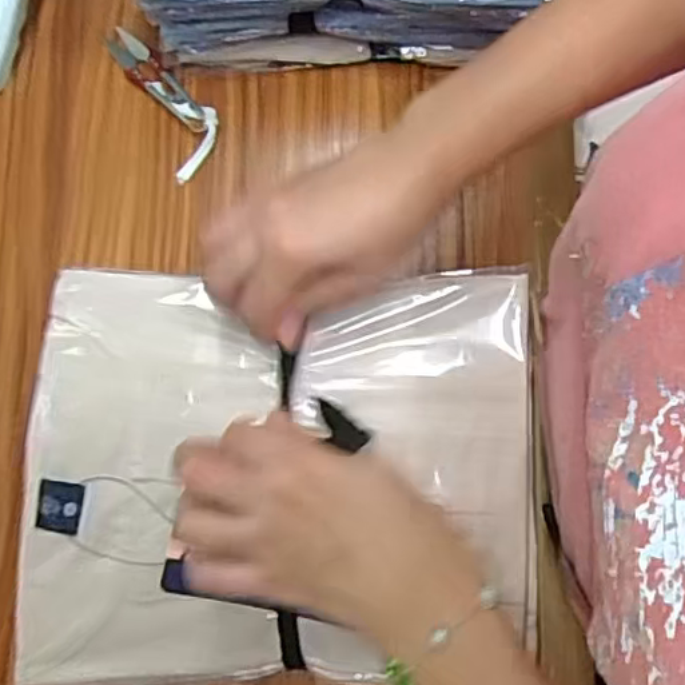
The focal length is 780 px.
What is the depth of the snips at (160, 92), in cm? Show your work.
Edge pixels: (115, 27), (194, 178)
Physical span: about 11.6 cm
Span in pixels = sqrt((194 - 115)^2 + (178 - 27)^2) = 170 px
Depth = focal length * physical span / span in pixels = 780 * 11.6 / 170 = 53.2 cm
